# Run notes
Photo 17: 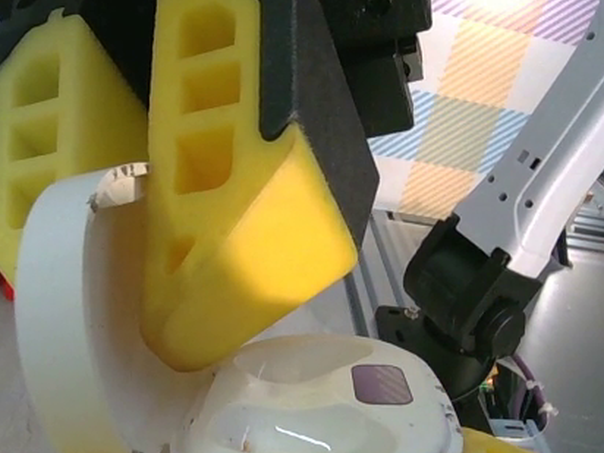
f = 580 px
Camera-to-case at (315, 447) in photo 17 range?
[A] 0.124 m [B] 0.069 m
B
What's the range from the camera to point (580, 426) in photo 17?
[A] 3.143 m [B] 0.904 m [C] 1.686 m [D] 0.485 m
D
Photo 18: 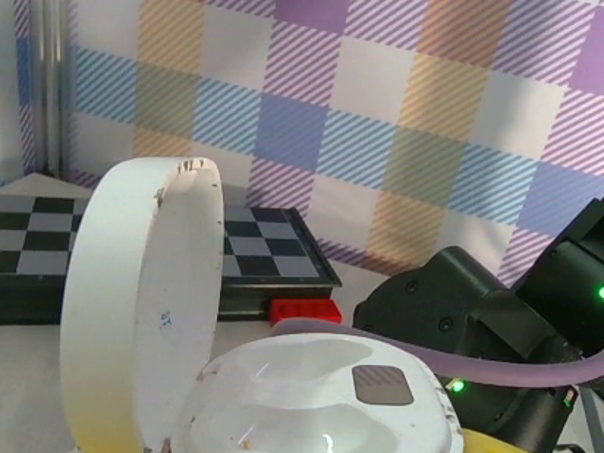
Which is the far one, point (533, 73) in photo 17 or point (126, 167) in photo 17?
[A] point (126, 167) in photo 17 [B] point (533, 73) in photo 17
B
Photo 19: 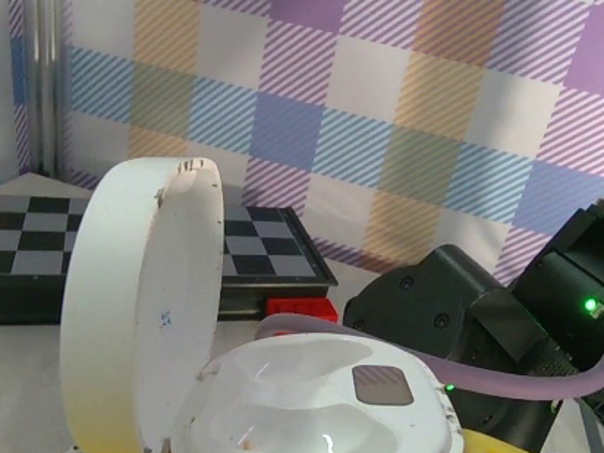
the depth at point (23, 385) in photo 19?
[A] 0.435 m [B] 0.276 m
A
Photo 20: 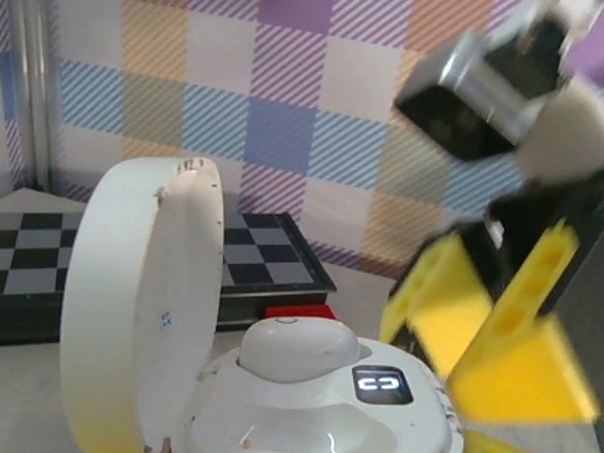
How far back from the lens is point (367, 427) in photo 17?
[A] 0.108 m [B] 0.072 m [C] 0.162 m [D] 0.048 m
B
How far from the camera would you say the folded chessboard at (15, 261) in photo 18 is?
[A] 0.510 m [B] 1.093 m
A
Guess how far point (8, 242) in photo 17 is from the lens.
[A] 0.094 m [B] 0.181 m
A
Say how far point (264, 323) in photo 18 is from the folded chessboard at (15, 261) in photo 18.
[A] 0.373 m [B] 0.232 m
B
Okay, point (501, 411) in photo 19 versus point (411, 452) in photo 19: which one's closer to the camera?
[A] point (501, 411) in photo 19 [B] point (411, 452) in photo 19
B
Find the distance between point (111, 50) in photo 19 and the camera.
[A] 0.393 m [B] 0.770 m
B
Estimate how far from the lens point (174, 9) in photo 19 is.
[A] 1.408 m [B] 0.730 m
B
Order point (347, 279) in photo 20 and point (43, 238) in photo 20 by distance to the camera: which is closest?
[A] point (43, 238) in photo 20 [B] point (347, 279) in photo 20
A
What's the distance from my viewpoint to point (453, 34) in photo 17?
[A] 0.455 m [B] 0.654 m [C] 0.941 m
B
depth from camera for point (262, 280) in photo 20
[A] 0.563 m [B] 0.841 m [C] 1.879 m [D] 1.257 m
A
